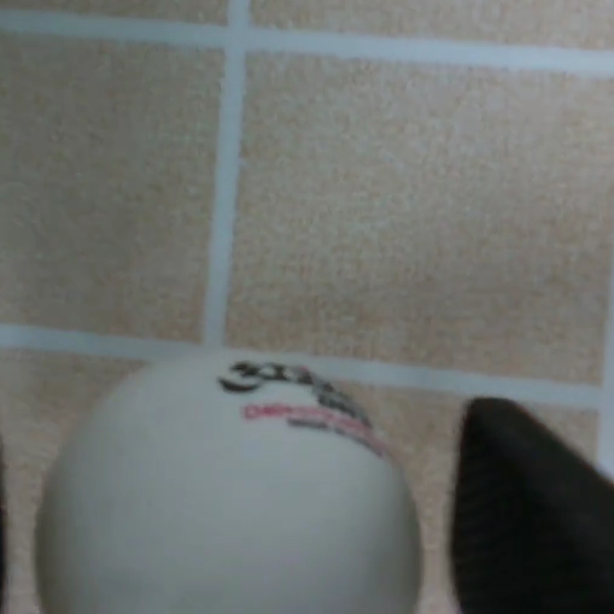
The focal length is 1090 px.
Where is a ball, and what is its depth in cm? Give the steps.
Position in the image: (227, 495)
Endpoints: (46, 482), (405, 482)
Span in the image = 405 - 46 = 359 px
Physical span ~ 3.5 cm
Depth = focal length * physical span / span in the image = 1090 * 3.5 / 359 = 10.6 cm
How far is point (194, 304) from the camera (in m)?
0.135
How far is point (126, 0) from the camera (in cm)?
13.6
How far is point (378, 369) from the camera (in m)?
0.133
